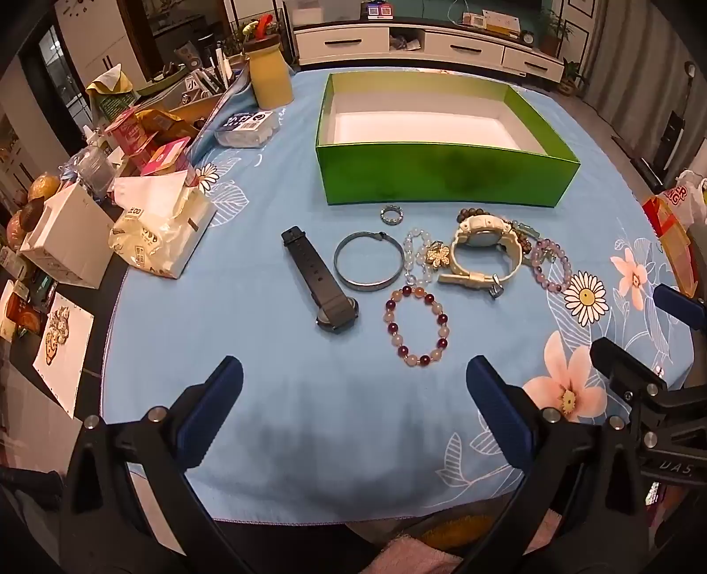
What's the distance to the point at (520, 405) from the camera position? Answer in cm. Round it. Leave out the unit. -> 7
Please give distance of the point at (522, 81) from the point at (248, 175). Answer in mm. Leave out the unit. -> 2304
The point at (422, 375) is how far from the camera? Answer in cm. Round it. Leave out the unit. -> 19
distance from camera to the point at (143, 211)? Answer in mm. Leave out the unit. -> 212
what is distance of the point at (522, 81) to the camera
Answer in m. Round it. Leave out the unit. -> 1.37
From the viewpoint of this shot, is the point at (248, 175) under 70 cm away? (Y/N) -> Y.
